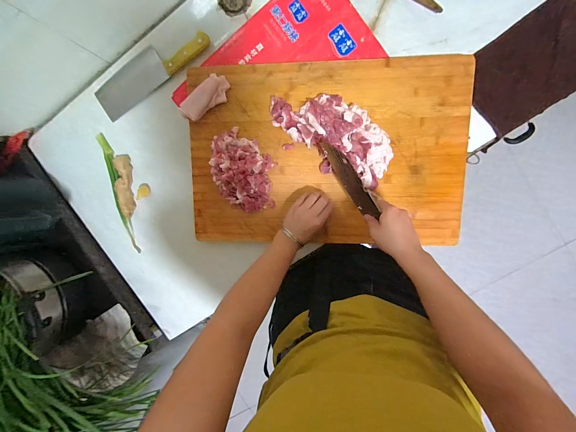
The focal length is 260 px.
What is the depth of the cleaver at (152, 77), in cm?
55.5
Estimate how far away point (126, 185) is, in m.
0.579
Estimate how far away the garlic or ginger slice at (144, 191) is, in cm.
60.1
